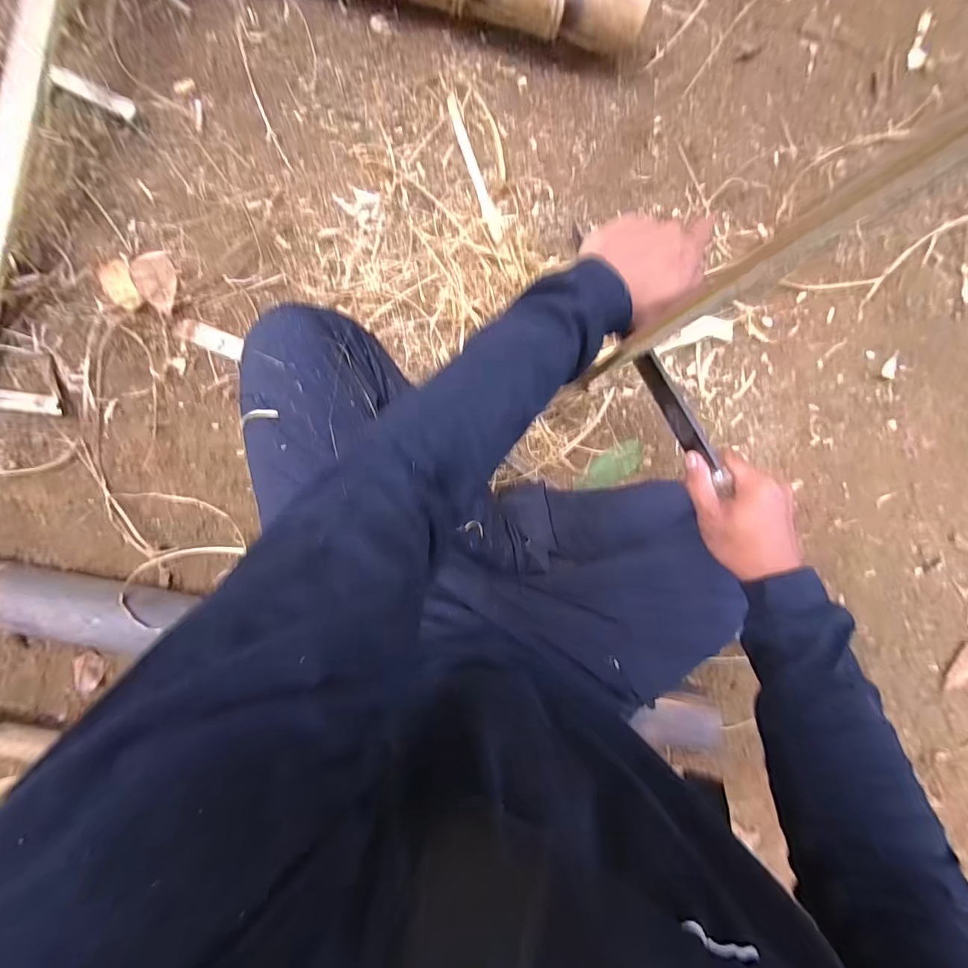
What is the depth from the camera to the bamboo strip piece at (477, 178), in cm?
63.0
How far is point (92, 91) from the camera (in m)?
0.59
